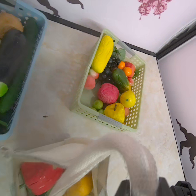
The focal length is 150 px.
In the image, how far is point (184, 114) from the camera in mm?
699

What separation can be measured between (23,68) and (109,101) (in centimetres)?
22.9

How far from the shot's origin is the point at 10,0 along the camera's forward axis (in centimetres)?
41.1

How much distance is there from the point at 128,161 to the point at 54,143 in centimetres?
37.4

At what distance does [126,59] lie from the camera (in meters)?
0.598

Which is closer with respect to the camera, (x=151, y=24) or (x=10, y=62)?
(x=10, y=62)

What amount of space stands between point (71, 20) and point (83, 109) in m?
0.352

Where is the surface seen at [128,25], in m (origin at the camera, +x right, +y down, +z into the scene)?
(0.137, -0.297, 0.649)

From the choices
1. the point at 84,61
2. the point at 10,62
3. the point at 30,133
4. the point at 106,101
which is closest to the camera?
the point at 10,62

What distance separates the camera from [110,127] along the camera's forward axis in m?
0.503

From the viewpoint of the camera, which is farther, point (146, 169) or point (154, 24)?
point (154, 24)

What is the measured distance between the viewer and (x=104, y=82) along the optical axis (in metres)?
0.541

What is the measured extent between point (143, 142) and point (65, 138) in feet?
0.989

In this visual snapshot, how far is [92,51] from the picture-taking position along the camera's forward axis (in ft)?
1.817

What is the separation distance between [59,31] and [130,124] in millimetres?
369

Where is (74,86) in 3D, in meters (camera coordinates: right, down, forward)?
(-0.066, -0.035, 0.505)

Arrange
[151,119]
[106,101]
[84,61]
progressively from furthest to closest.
[151,119] > [84,61] > [106,101]

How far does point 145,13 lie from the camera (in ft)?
1.959

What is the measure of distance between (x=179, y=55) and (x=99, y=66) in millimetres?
515

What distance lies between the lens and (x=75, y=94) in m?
0.498

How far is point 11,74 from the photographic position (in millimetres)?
347

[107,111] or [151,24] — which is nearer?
[107,111]

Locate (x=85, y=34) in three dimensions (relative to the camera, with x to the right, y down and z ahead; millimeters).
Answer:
(-39, -220, 592)
